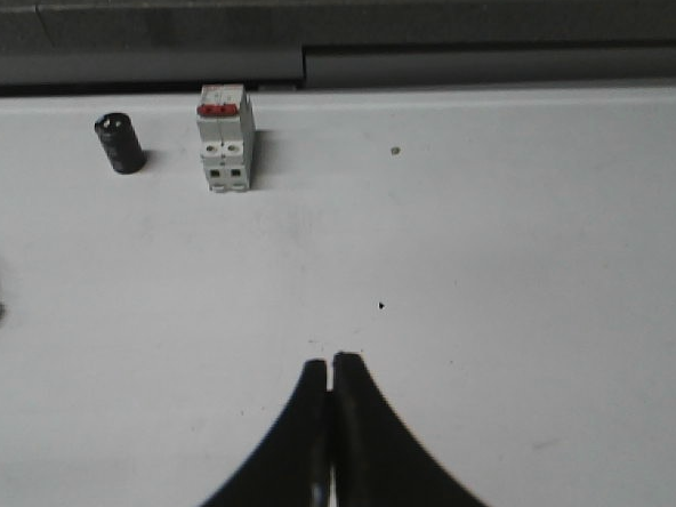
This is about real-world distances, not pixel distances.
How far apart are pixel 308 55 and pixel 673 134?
35.0 centimetres

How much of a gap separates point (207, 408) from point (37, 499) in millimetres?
108

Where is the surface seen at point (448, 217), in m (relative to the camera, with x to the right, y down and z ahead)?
(0.092, -0.030, 0.470)

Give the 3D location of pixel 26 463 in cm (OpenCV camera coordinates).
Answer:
(-19.2, 12.9, 34.8)

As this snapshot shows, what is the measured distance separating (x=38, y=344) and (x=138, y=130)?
0.758 ft

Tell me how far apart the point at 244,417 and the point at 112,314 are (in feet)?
0.43

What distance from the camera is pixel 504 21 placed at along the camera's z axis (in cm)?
50.2

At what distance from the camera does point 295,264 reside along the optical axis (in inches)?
17.37

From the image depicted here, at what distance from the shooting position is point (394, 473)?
7.3 centimetres

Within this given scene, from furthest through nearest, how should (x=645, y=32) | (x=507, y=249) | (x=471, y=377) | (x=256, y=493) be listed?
(x=645, y=32), (x=507, y=249), (x=471, y=377), (x=256, y=493)

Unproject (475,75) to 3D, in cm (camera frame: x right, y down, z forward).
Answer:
(14.0, -18.0, 57.4)

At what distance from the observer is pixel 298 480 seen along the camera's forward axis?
72 millimetres

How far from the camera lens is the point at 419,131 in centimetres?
53.6

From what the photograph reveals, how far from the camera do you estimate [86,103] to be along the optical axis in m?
0.57

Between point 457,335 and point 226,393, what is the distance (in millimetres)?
165

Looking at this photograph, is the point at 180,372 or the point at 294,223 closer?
the point at 180,372

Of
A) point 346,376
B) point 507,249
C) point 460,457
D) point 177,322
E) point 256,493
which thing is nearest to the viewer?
point 256,493

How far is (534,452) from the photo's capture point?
349 millimetres

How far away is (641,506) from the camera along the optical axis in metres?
0.33

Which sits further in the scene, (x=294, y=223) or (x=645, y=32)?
(x=645, y=32)

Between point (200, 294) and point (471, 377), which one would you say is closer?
point (471, 377)

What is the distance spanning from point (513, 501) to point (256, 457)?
0.30 metres

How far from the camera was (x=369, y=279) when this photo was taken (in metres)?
0.43
